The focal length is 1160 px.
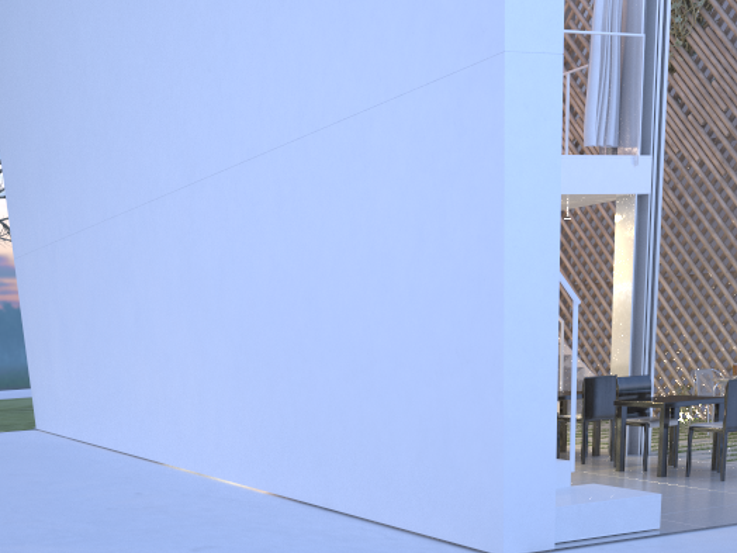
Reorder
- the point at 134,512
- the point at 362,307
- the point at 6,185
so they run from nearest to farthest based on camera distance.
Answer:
the point at 362,307 → the point at 134,512 → the point at 6,185

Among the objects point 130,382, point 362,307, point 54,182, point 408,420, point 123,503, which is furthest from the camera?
point 54,182

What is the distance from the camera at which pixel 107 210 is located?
7.58 metres

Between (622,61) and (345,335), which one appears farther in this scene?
(622,61)

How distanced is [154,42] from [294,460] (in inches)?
94.5

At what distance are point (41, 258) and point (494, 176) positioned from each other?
21.1 ft

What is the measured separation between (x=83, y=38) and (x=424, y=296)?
433cm

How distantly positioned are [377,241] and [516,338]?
870 mm

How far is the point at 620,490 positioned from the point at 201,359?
2713 millimetres

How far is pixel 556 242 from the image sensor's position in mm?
3711

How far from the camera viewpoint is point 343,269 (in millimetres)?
4608

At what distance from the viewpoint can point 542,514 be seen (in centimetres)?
366

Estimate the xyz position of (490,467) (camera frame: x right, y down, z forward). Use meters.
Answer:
(0.38, 0.56, 3.68)

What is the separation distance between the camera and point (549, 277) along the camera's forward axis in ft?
12.1

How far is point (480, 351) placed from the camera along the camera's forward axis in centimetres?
374

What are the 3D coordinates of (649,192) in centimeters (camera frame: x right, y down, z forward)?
(135, -36, 622)

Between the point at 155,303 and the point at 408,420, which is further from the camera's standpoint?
the point at 155,303

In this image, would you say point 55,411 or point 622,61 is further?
point 55,411

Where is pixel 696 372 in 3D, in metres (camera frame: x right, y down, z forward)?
(1.95, 0.54, 7.26)

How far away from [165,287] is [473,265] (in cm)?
318

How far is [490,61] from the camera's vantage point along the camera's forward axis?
3716 mm

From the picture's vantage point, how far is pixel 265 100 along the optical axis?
5.24 metres

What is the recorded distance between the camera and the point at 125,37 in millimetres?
6947
